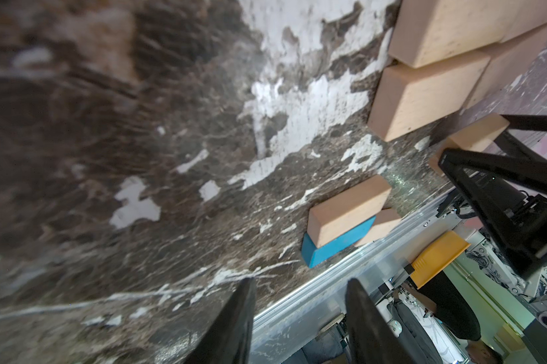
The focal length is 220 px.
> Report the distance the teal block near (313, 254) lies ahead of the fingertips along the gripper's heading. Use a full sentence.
Projected onto the approach axis, the distance from the fingertips to the teal block near (313, 254) comes to 52 mm.
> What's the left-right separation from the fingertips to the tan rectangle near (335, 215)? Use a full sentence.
The lateral move that lines the hand up with the tan rectangle near (335, 215) is 21 mm right.
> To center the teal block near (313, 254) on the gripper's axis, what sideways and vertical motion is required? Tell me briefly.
Move the gripper 9 mm right and 36 mm down.
